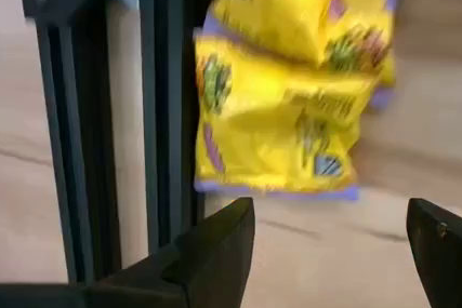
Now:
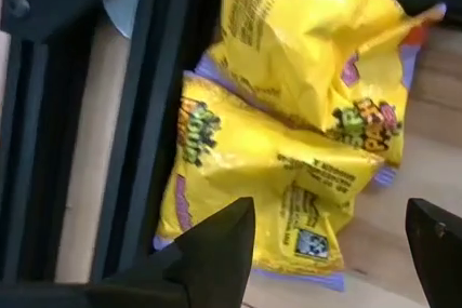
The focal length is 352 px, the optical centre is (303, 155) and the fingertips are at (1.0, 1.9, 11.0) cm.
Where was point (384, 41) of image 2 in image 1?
out of view
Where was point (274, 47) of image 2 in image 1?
out of view
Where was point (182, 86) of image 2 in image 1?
[193, 45]
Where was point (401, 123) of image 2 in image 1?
[391, 43]
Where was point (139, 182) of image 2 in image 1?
[172, 135]
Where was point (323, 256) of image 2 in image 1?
[337, 173]
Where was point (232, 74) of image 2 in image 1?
[233, 26]
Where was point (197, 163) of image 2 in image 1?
[218, 111]
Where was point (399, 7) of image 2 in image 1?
out of view
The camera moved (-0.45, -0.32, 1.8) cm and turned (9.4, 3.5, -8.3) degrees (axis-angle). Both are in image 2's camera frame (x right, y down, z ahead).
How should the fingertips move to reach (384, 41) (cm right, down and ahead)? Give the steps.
Same point in image 1: out of view, so can't triangulate
Depth by eye ≈ 9.7 cm
Right of the camera = (x - centre x) * depth / focal length = (384 - 303) * 9.7 / 352 = 2.2 cm
Down from the camera = (y - centre y) * depth / focal length = (41 - 155) * 9.7 / 352 = -3.1 cm
From the fingertips = (right, down, depth) - fingertips = (2.2, -3.1, 9.7) - (1.0, 1.9, 11.0) = (1.2, -5.0, -1.3) cm
Between the fingers? no
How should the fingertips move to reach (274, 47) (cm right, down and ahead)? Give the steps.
Same point in image 1: out of view, so can't triangulate
Depth by eye ≈ 9.5 cm
Right of the camera = (x - centre x) * depth / focal length = (274 - 303) * 9.5 / 352 = -0.8 cm
Down from the camera = (y - centre y) * depth / focal length = (47 - 155) * 9.5 / 352 = -2.9 cm
From the fingertips = (right, down, depth) - fingertips = (-0.8, -2.9, 9.5) - (1.0, 1.9, 11.0) = (-1.8, -4.8, -1.5) cm
Between the fingers? no
